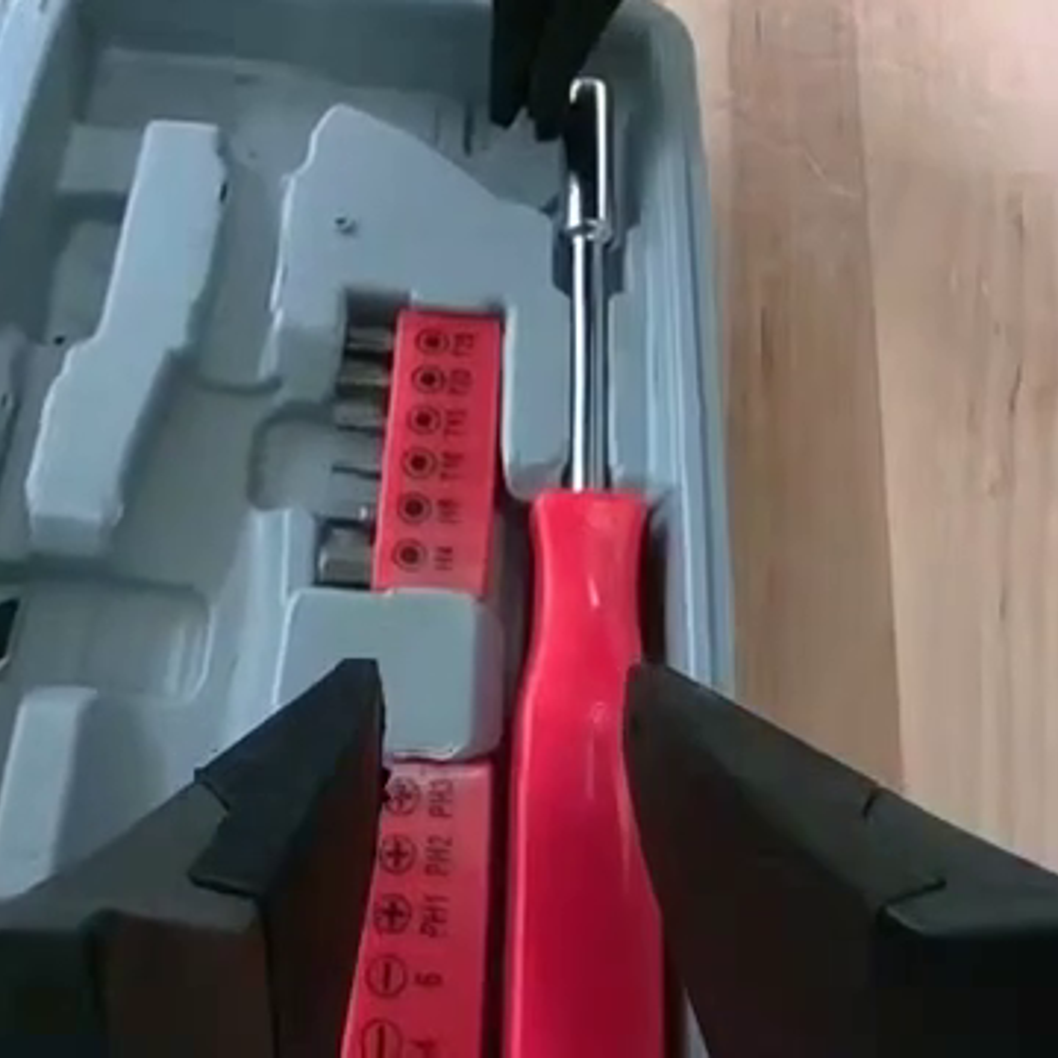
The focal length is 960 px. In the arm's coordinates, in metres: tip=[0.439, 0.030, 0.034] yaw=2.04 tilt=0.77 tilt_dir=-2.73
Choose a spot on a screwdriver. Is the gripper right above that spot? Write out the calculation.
Screwdriver: pixel (574, 706)
Where the gripper would land: (486, 733)
Error right in the picture ≈ 0.010 m
Error up in the picture ≈ 0.003 m
Picture right, in the arm's axes = (cos(yaw), sin(yaw)) = (cos(2.04), sin(2.04)) = (-0.452, 0.892)
Picture up, in the arm's axes = (-sin(yaw), cos(yaw)) = (-0.892, -0.452)
Move = error right · picture right + error up · picture up = 0.010 · (-0.452, 0.892) + 0.003 · (-0.892, -0.452) = (-0.007, 0.008) m
Target = tip + move = (0.439, 0.030) + (-0.007, 0.008) = (0.432, 0.038) m
Distance to move = √((-0.007)² + 0.008²) = 0.011 m
Lined up (within 0.02 m)? 0.011 < 0.02, so yes
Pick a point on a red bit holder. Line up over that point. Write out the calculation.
Red bit holder: pixel (442, 442)
Where the gripper would land: (486, 733)
Error right in the picture ≈ -0.005 m
Error up in the picture ≈ 0.043 m
Picture right, in the arm's axes = (cos(yaw), sin(yaw)) = (cos(2.04), sin(2.04)) = (-0.452, 0.892)
Picture up, in the arm's axes = (-sin(yaw), cos(yaw)) = (-0.892, -0.452)
Move = error right · picture right + error up · picture up = -0.005 · (-0.452, 0.892) + 0.043 · (-0.892, -0.452) = (-0.036, -0.024) m
Target = tip + move = (0.439, 0.030) + (-0.036, -0.024) = (0.403, 0.006) m
Distance to move = √((-0.036)² + (-0.024)²) = 0.043 m
Lined up before moving (within 0.02 m)? 0.043 ≥ 0.02, so no
